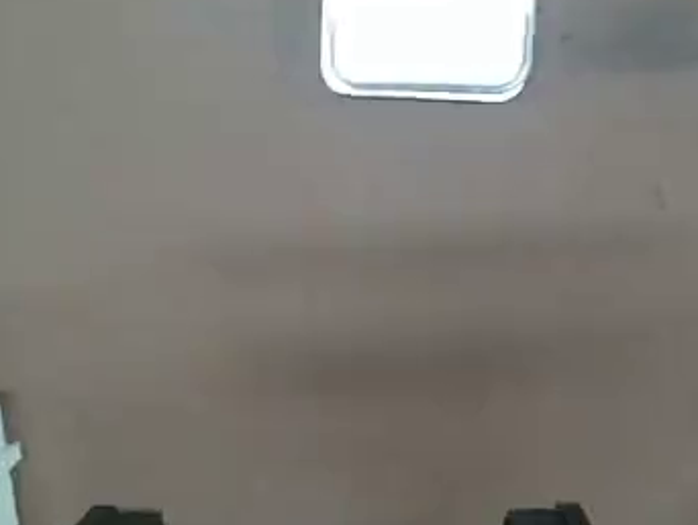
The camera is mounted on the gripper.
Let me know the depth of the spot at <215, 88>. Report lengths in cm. Maybe 60.0 cm.
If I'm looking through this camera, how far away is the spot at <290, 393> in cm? The depth is 64.8 cm.
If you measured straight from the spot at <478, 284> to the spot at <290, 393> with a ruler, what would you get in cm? Somewhere around 17.6 cm.
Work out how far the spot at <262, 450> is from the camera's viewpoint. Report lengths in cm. Looks like 66.0 cm.
